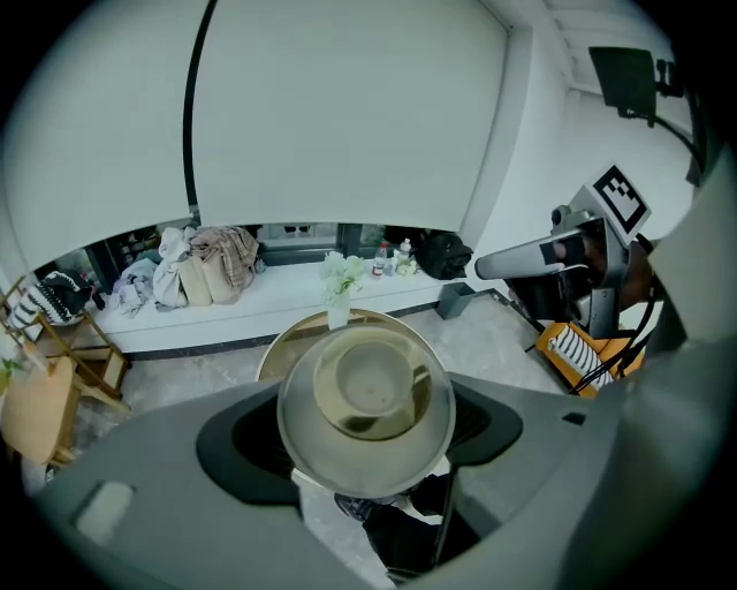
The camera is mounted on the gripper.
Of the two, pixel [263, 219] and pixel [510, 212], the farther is pixel [510, 212].
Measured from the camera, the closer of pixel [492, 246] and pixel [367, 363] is pixel [367, 363].
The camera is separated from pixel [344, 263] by 45.1 centimetres.
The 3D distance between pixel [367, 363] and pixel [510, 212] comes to 171.1 centimetres.
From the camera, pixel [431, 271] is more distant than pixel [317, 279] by 24.9 centimetres.
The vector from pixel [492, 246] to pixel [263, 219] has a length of 167.7 centimetres.
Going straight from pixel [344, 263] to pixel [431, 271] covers 93.7 centimetres.
